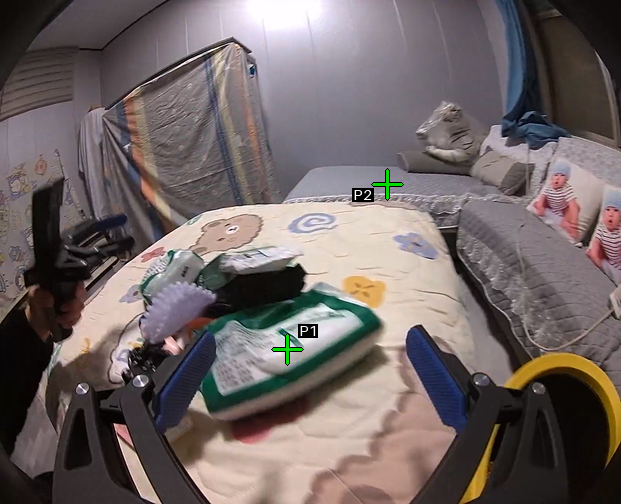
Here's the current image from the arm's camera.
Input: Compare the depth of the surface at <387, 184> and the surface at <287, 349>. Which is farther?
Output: surface at <387, 184>
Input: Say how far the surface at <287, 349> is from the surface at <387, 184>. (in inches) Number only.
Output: 51.4
